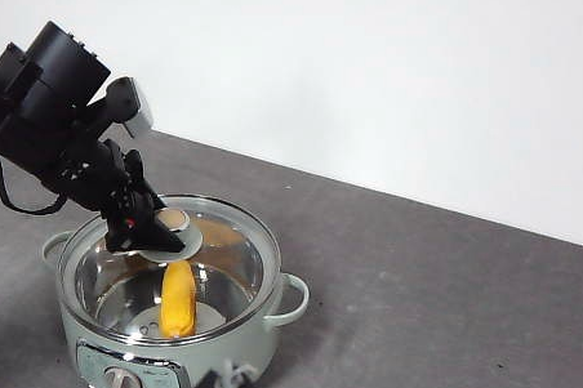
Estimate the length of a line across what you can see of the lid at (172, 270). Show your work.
True size ~ 23.5 cm
Edges: (65, 305), (274, 238)
Apparent size = sqrt((274 - 65)**2 + (305 - 238)**2) = 219 px
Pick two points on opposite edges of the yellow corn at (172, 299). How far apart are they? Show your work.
True size ~ 3.8 cm
Edges: (161, 299), (195, 299)
Apparent size = 195 - 161 = 34 px
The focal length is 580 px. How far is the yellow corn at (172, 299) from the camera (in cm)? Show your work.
Depth = focal length * true size / apparent size = 580 * 3.8 / 34 = 64.8 cm
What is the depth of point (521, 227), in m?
0.888
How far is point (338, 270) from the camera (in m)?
0.811
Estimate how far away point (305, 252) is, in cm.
83.8
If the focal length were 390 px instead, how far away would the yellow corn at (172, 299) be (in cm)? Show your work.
Depth = focal length * true size / apparent size = 390 * 3.8 / 34 = 43.6 cm
